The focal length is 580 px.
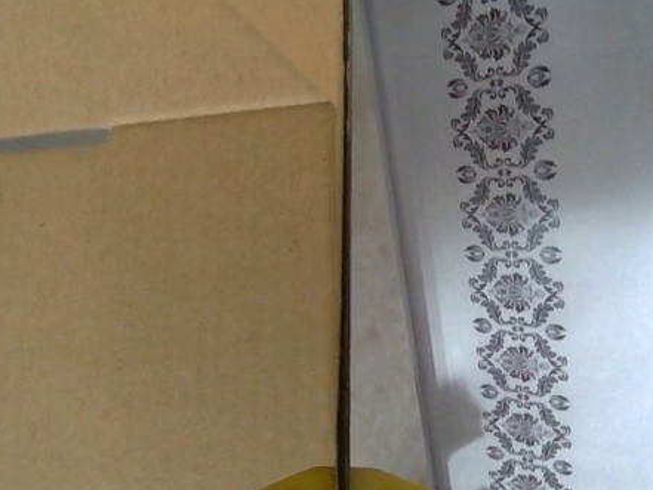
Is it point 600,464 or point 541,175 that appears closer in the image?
point 541,175

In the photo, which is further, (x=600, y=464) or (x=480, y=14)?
(x=600, y=464)

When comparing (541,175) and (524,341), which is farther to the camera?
(524,341)

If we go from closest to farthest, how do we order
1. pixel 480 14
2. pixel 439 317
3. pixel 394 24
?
pixel 480 14 < pixel 394 24 < pixel 439 317

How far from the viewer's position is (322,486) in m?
0.08

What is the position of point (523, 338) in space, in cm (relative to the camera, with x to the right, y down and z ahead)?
(14.8, 7.0, 43.1)

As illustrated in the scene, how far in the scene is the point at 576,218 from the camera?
0.38m

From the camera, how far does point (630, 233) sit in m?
0.36

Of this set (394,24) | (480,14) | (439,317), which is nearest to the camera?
(480,14)

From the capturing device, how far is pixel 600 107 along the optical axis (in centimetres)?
35.2

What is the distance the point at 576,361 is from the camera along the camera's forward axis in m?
0.41

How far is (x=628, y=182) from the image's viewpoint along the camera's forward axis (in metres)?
0.36

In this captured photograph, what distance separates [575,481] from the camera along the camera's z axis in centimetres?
44.4

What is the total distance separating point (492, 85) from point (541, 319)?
0.554ft

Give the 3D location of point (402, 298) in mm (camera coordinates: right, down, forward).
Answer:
(57, 40, 434)

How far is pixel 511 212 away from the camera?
1.332 feet

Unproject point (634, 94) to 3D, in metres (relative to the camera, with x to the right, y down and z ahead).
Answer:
(0.180, -0.088, 0.340)

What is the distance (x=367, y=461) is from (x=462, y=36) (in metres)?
0.29

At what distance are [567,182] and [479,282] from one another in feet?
0.33

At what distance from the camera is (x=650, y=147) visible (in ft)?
1.13

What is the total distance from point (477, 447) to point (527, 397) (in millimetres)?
75

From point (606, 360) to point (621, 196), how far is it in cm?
11.9

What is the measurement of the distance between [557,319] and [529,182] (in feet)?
0.33
